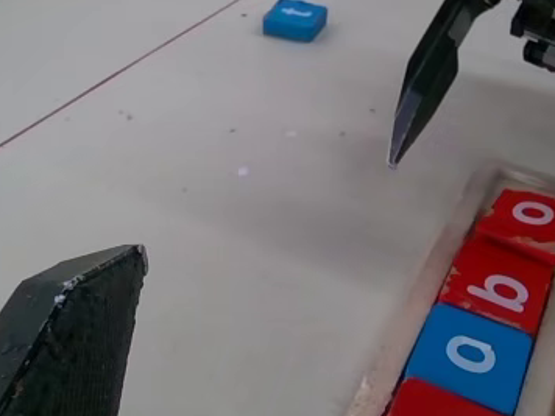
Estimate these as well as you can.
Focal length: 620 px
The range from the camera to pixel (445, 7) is 23.7 cm.
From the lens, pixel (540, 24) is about 22.3 cm away.
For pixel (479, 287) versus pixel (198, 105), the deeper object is pixel (198, 105).
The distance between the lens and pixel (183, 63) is 31.4 cm.
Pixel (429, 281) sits 19.9 cm from the camera.
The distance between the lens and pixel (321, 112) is 28.3 cm.
